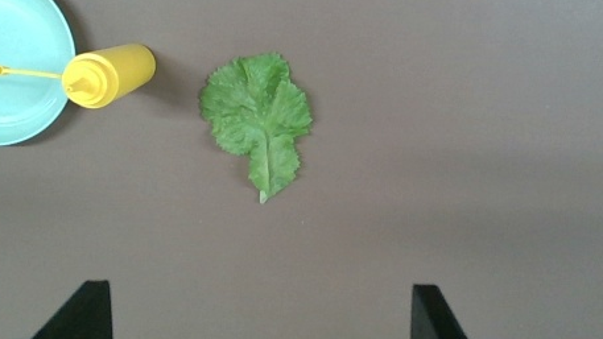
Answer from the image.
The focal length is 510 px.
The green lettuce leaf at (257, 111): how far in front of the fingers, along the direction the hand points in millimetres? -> Moving straight along its axis, the tool tip reaches the level of the green lettuce leaf at (257, 111) after 412 mm.
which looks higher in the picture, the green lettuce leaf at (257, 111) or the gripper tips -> The green lettuce leaf at (257, 111) is higher in the picture.
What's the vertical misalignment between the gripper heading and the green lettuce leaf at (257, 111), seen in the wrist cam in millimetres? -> In the wrist camera image, the vertical offset of the green lettuce leaf at (257, 111) from the gripper's pointing line is 11 mm up.
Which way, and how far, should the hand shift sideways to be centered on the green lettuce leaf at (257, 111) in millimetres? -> The lateral move that lines the hand up with the green lettuce leaf at (257, 111) is 32 mm left.
